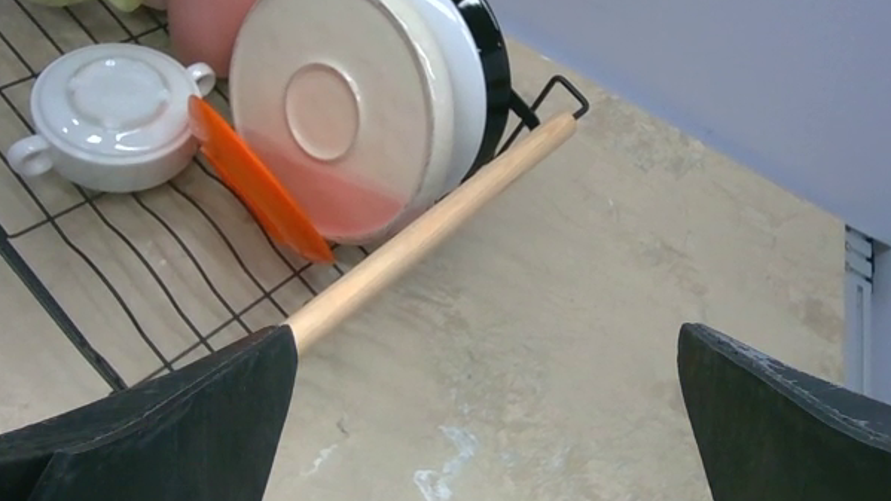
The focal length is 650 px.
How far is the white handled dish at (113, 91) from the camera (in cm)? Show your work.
Actual size ≈ 11.1 cm
Edge pixels: (91, 190), (130, 45)
Apparent size = √((130 − 91)² + (190 − 45)²) = 150 px
Depth = focal length × actual size ÷ apparent size = 650 × 11.1 ÷ 150 = 48.1 cm
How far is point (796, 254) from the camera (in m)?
0.706
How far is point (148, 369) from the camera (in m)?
0.436
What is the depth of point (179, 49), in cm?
51.7
